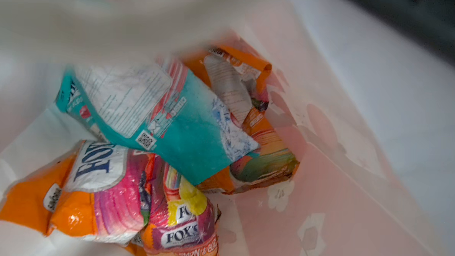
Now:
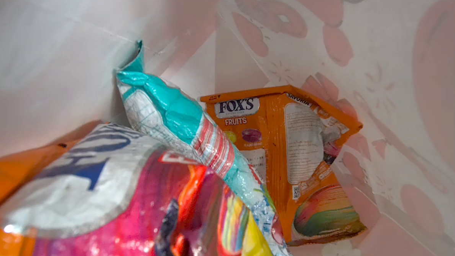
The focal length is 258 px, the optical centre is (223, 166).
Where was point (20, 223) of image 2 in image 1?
moved
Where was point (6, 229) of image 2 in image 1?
moved
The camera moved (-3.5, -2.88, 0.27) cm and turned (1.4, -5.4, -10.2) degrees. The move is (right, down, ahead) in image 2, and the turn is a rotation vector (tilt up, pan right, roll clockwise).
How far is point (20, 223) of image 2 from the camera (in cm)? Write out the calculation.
Match in image 1: it moved, so can't triangulate
Depth by eye ~ 6.6 cm
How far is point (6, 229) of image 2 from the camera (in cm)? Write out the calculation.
Match in image 1: it moved, so can't triangulate
Depth by eye ~ 6.5 cm
